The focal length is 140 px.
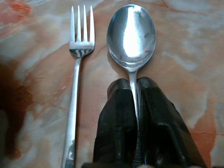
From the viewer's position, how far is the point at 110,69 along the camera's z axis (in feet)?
0.39

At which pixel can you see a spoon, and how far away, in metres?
(131, 33), 0.121 metres

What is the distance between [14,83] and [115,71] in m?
0.09

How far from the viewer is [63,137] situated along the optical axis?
0.317 feet

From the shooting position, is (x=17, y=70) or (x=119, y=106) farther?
(x=17, y=70)

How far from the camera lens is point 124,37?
0.399 feet

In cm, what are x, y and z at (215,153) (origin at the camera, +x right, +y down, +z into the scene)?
(6.6, 4.4, 9.0)

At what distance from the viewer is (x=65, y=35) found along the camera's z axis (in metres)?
0.14

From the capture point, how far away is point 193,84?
4.50 inches

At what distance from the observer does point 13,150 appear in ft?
0.31

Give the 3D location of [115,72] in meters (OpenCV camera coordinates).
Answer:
(0.003, -0.009, 0.118)

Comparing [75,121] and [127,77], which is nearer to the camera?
[75,121]

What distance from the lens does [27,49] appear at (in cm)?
13.4

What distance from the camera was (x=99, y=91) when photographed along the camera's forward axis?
0.11m

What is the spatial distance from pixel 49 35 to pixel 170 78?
0.402ft

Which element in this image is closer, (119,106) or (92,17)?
(119,106)

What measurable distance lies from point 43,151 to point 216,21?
20.6 cm

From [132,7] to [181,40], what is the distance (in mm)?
59
